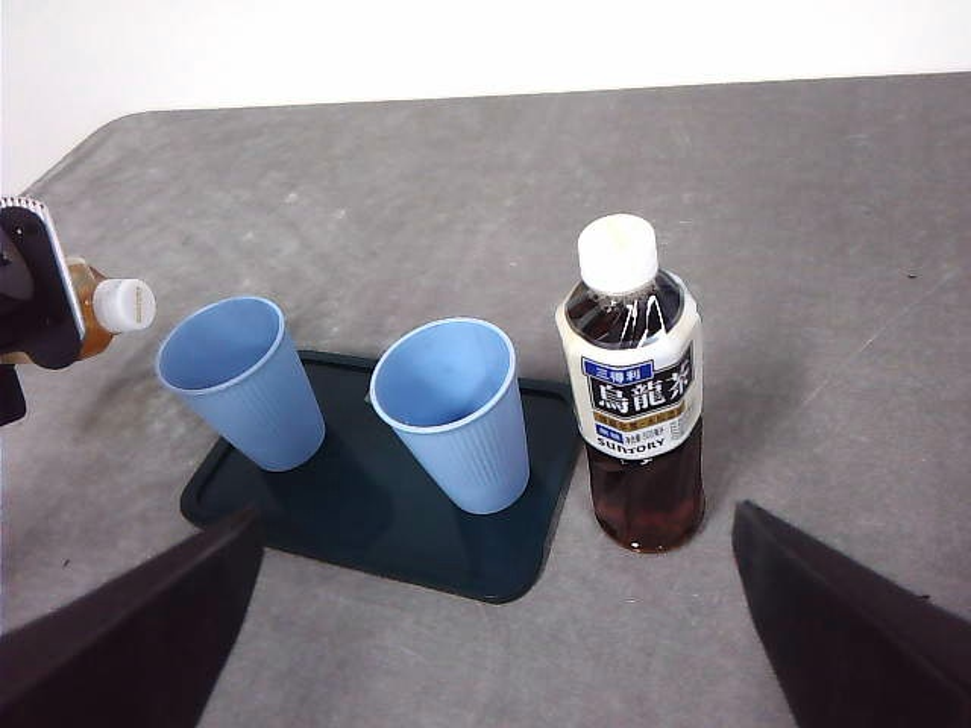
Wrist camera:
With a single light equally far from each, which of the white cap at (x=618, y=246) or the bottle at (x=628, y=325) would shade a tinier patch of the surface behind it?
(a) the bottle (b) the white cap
b
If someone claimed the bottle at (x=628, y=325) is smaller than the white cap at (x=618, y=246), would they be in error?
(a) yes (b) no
a
